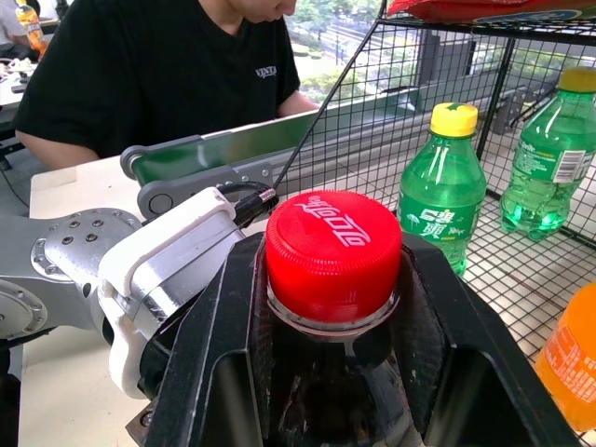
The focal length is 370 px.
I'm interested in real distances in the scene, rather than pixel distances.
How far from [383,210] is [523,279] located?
0.309 metres

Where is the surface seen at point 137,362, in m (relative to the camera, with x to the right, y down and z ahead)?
(-0.053, 0.048, 0.125)

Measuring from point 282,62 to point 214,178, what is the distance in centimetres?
60.6

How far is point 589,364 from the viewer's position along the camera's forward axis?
189 mm

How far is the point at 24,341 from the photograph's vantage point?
0.228 meters

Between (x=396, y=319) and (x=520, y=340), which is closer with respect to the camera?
(x=396, y=319)

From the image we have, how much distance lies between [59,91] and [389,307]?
27.24 inches

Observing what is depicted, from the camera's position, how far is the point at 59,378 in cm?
24.9

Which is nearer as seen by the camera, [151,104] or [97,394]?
[97,394]

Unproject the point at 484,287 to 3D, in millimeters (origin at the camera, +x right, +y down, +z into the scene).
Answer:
(171, 57, 325)

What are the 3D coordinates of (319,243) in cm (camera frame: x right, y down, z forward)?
(0.5, 0.4, 7.3)

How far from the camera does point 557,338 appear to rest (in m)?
0.207

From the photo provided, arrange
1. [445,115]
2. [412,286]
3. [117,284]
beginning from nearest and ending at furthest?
[412,286] → [117,284] → [445,115]

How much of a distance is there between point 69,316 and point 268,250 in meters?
0.172

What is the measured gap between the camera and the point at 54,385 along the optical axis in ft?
0.804

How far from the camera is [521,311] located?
11.71 inches

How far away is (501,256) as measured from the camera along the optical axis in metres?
0.353

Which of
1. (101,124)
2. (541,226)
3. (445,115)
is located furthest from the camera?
(101,124)

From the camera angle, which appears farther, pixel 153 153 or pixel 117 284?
pixel 153 153

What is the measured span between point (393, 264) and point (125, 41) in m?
0.689

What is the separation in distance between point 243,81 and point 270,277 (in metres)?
0.754

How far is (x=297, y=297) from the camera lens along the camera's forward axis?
7.2 centimetres

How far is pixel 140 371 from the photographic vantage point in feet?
0.406
